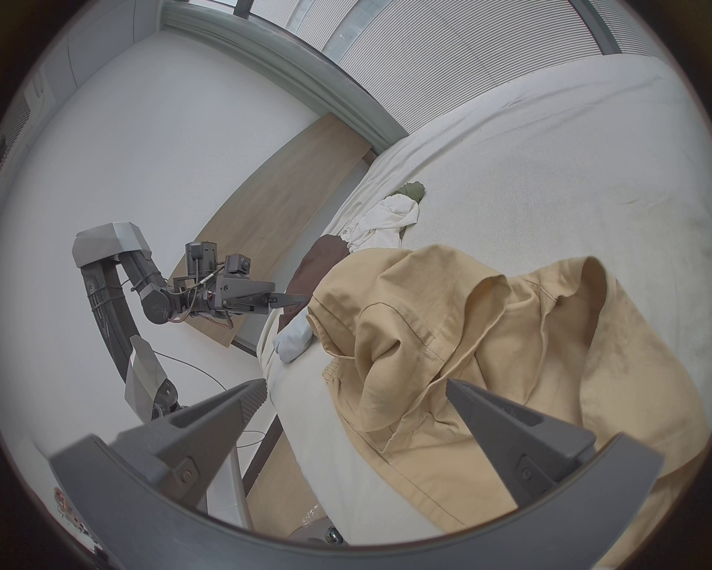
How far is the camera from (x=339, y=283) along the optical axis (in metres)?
0.214

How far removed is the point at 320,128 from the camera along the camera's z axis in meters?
0.999

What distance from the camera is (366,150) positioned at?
1.152 metres

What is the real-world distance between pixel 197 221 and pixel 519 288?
1106 mm

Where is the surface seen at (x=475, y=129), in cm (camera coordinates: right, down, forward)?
(34.0, -44.0, 39.3)

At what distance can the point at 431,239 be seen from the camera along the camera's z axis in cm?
31.7

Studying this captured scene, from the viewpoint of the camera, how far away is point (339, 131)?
1059 mm

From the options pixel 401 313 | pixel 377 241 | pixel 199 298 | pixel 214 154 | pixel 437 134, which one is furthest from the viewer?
pixel 214 154

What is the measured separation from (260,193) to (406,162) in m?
0.693

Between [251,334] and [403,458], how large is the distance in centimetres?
90.5

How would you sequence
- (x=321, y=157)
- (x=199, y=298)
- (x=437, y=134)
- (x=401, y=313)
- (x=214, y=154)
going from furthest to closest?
(x=321, y=157) → (x=214, y=154) → (x=437, y=134) → (x=199, y=298) → (x=401, y=313)

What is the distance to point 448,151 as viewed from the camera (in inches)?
17.59

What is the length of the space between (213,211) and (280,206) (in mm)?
335

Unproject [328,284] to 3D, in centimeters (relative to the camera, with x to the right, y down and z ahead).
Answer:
(-3.0, -0.2, 21.5)

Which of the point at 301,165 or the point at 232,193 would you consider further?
the point at 301,165

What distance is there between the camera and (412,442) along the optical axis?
150 millimetres

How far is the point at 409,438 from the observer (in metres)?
0.152

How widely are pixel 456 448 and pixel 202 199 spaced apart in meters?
1.168

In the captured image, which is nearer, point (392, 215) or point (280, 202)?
point (392, 215)

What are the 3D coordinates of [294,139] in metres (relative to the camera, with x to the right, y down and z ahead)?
(-0.352, -0.843, 0.922)

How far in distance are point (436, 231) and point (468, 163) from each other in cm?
20.8

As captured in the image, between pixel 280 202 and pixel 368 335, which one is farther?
pixel 280 202

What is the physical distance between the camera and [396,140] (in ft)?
3.449
